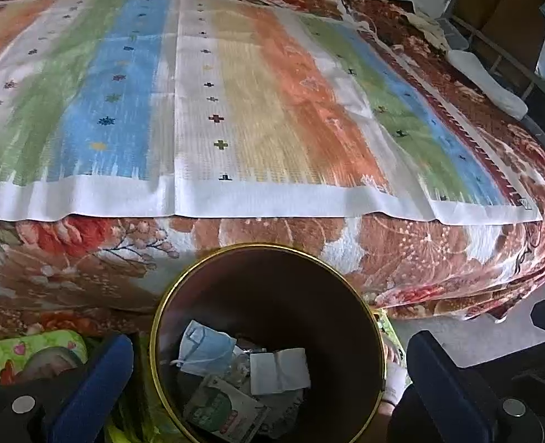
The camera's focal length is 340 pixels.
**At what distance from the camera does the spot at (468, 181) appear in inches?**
20.9 in

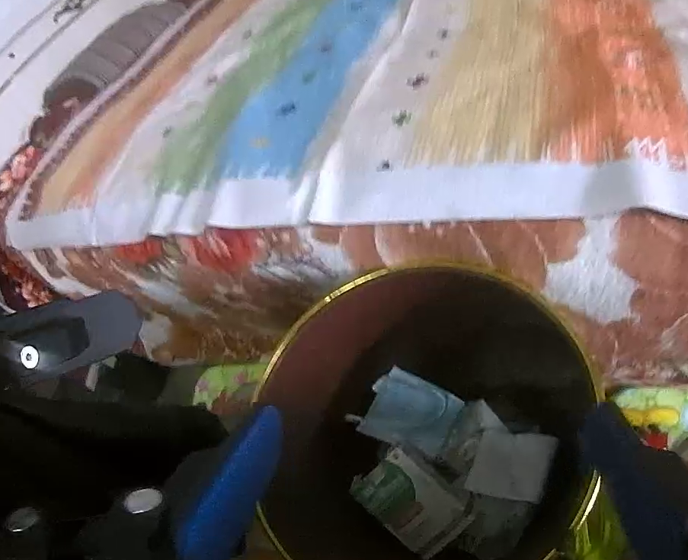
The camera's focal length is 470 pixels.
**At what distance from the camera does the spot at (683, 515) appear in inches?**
2.4 in

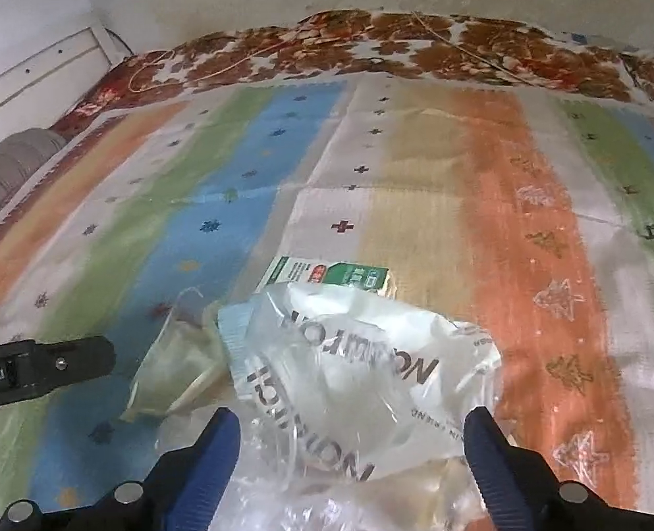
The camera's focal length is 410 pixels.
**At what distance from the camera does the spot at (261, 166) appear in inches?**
19.8 in

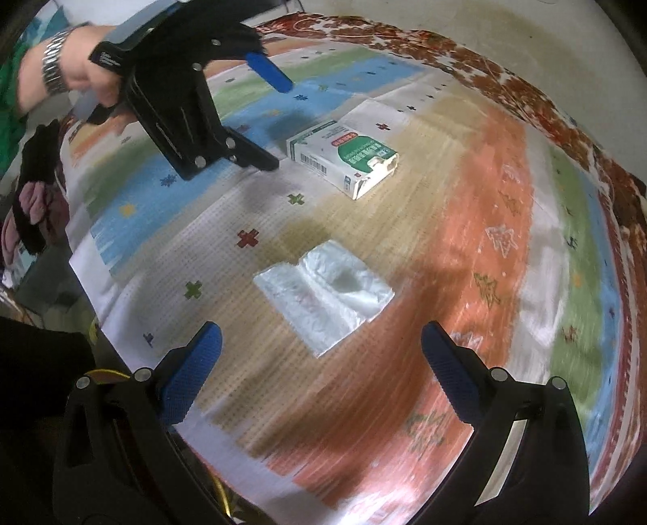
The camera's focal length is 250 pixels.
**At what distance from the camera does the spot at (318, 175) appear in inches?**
9.4 in

